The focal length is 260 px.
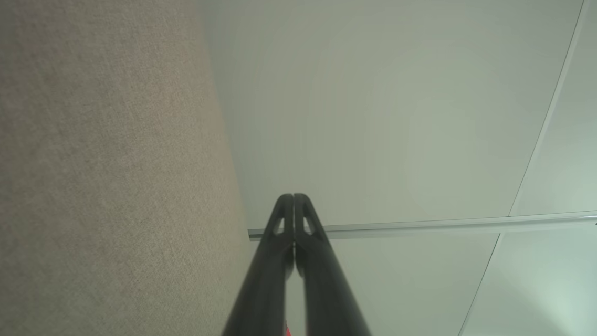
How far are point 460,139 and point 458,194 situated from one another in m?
0.204

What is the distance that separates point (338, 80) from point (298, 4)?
20.8 centimetres

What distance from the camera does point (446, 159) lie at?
0.813 m

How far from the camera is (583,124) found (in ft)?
2.348

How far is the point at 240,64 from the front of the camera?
2.309 feet

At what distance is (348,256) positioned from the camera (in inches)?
39.59

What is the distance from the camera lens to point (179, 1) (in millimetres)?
320

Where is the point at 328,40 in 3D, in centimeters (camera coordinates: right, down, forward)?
(8.0, -32.9, 68.0)

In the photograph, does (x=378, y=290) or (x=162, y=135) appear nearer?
(x=162, y=135)

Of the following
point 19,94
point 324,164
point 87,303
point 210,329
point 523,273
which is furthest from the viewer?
point 523,273

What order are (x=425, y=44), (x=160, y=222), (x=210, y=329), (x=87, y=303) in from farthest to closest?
1. (x=425, y=44)
2. (x=210, y=329)
3. (x=160, y=222)
4. (x=87, y=303)

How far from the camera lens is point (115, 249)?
0.181 m

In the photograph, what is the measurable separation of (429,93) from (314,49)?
343 mm

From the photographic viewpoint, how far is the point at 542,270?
3.216 ft

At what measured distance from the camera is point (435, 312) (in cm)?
113.5

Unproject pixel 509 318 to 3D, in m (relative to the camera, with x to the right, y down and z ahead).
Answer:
(1.001, 0.713, 1.133)

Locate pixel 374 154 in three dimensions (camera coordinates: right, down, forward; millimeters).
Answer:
(245, -42, 826)

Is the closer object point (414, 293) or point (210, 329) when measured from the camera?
point (210, 329)

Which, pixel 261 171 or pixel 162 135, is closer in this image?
pixel 162 135

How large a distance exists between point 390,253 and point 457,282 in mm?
346

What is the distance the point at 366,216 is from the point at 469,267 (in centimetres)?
49.2

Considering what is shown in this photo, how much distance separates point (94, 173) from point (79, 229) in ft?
0.122

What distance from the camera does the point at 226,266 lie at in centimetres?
38.6
